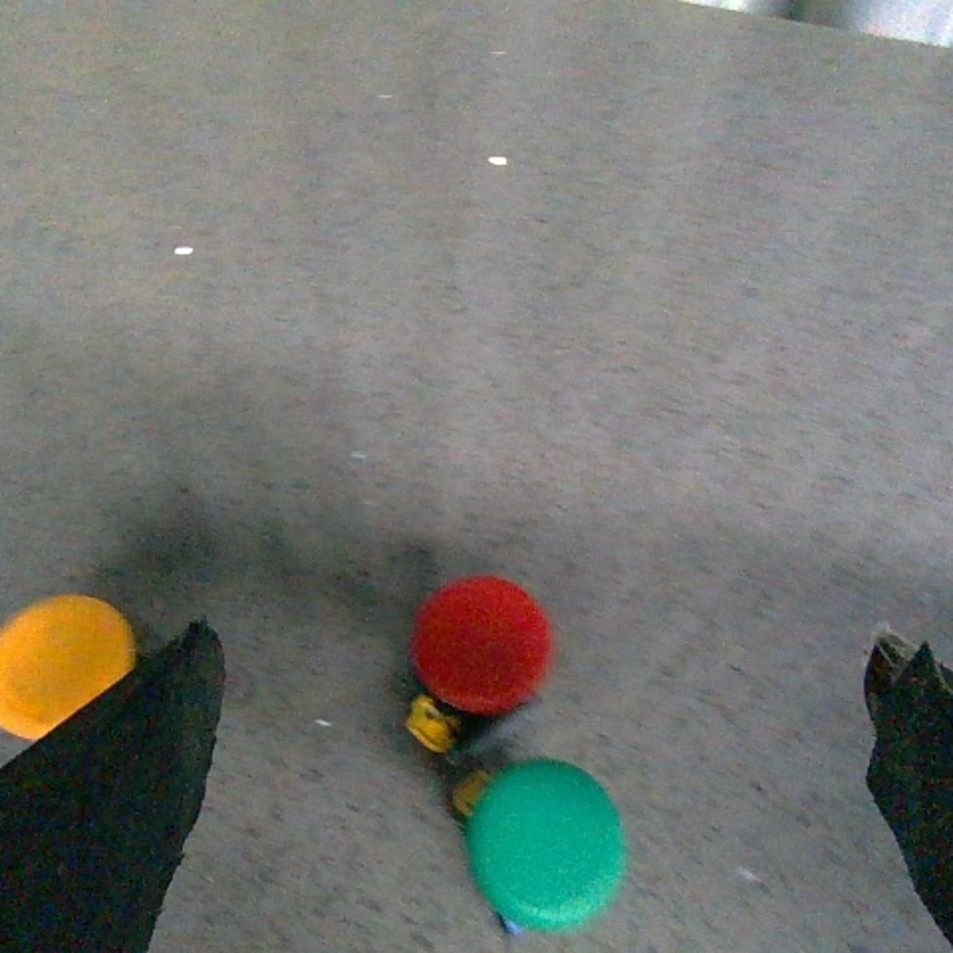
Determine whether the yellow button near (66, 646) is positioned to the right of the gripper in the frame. No.
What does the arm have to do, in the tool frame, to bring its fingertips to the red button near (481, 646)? 0.5 cm to the left, then 6.9 cm down, then 8.0 cm forward.
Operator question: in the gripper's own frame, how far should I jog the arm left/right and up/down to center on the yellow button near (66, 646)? 11.7 cm to the left, then 7.5 cm down.
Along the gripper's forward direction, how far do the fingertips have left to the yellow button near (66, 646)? ~8.7 cm.
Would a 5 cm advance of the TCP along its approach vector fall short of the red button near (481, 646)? Yes.
